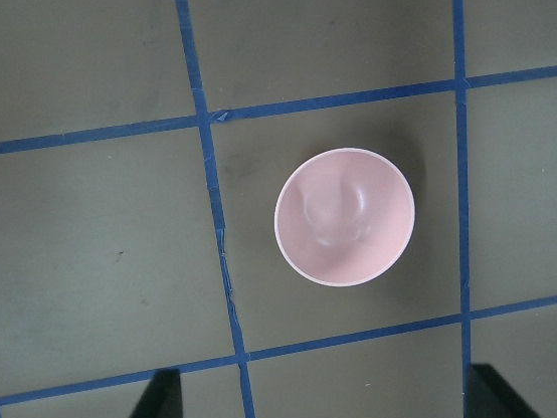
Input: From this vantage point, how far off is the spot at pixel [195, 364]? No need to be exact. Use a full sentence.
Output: The distance from the camera to the spot at pixel [195, 364] comes out to 0.46m.
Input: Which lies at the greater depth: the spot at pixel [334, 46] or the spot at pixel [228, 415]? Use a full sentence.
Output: Between the spot at pixel [334, 46] and the spot at pixel [228, 415], the object deeper in the scene is the spot at pixel [228, 415].
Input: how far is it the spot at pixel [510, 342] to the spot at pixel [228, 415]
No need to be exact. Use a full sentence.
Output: The 3D distance between the spot at pixel [510, 342] and the spot at pixel [228, 415] comes to 0.31m.
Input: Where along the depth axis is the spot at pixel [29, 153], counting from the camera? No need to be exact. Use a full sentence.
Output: The camera depth at the spot at pixel [29, 153] is 0.40m.
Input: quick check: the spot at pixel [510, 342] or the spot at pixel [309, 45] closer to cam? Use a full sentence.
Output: The nearer to the camera, of the spot at pixel [510, 342] and the spot at pixel [309, 45], is the spot at pixel [309, 45].
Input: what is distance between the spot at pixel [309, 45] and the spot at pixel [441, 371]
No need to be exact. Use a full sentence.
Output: The spot at pixel [309, 45] and the spot at pixel [441, 371] are 0.36m apart.
